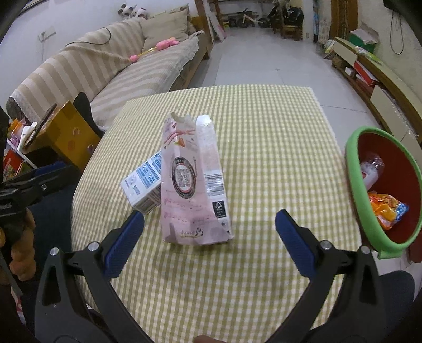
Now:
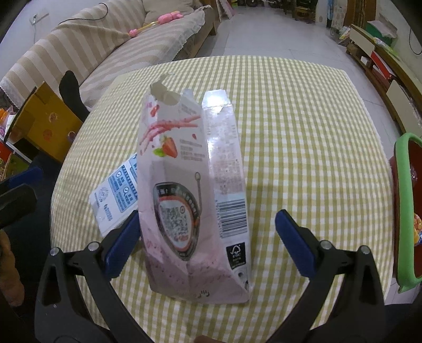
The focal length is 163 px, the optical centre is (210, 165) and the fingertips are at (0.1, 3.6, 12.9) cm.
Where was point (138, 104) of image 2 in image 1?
[149, 124]
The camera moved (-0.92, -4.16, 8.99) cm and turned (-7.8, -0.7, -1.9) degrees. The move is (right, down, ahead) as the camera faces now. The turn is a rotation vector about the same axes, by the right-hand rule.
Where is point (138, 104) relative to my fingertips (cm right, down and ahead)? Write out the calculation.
In image 1: (149, 124)
Lens distortion: too large to triangulate
Depth by eye ≈ 24.2 cm
Right of the camera ≈ -12.2 cm
Down from the camera ≈ -10.4 cm
Offset = (right, down, depth) - fingertips = (-12.2, -10.4, 24.2) - (0.1, 3.6, 12.9) = (-12.3, -14.0, 11.3) cm
Is that point where the fingertips would close? no
